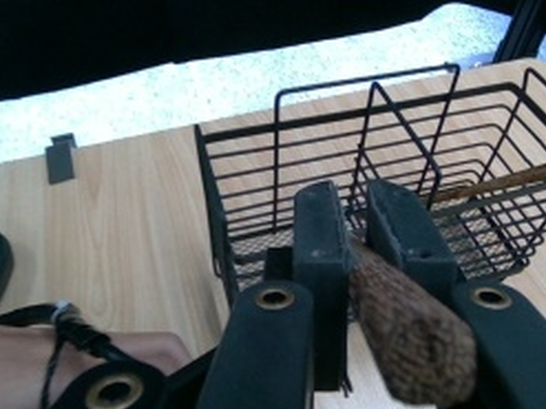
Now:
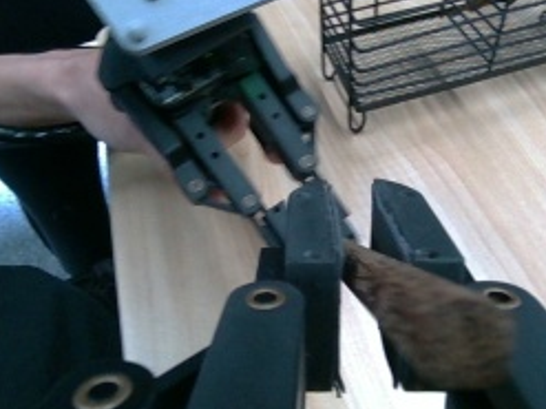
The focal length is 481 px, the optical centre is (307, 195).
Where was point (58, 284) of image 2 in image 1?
out of view
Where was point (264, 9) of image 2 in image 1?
[163, 167]
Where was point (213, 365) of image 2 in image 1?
on the gripper
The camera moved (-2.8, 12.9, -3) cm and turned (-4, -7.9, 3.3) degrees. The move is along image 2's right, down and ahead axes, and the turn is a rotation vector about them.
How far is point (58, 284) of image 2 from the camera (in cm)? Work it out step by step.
Same point in image 1: out of view, so can't triangulate
Estimated depth ≈ 34.6 cm
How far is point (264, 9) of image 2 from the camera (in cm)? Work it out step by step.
Same point in image 1: (163, 167)
Lens distortion: small
With the camera's turn undone = (163, 167) rotated by (4, 7.9, -3.3) degrees = (230, 141)
Parallax in y = 141 - 9 = 132 px
Pixels from centre = 141 - 195 = -54 px
Depth = (focal length · move down - pixels from centre · move ahead) / parallax = (481 · 12.9 - (-54) · (-3)) / 132 = (6204.9 - 162) / 132 = 6042.9 / 132 = 45.8 cm
